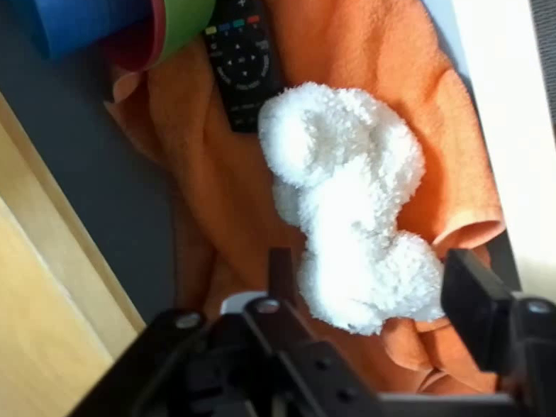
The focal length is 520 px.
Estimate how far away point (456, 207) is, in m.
0.328
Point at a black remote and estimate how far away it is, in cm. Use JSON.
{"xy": [243, 59], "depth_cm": 35.8}
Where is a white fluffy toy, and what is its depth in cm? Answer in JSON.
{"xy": [346, 202], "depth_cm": 32.5}
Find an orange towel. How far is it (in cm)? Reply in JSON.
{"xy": [360, 25], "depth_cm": 34.3}
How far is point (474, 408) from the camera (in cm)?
9.3
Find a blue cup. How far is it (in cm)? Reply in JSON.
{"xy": [86, 3], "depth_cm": 29.9}
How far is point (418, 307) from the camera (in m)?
0.331
